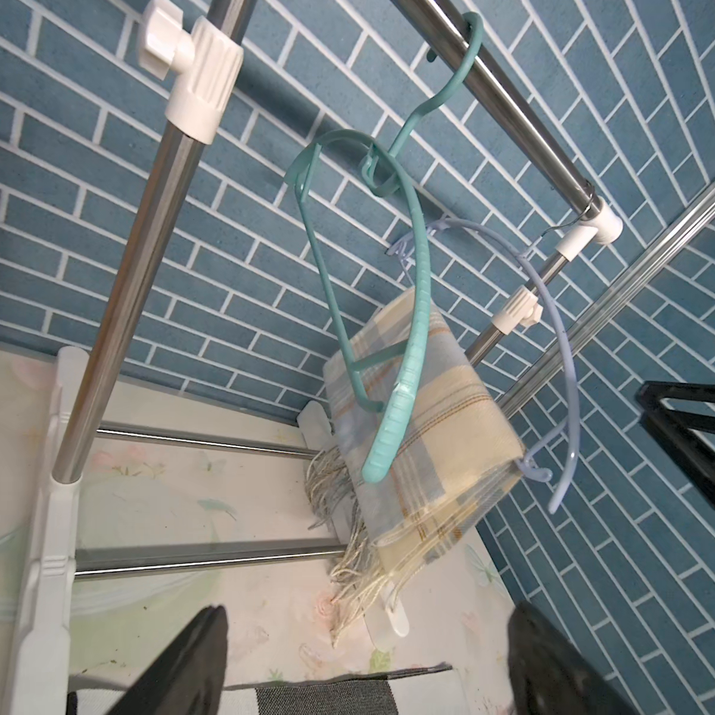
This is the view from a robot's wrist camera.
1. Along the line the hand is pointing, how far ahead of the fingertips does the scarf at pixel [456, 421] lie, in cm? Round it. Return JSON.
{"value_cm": 28}
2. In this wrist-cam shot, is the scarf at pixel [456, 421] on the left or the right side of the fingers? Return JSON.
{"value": "right"}
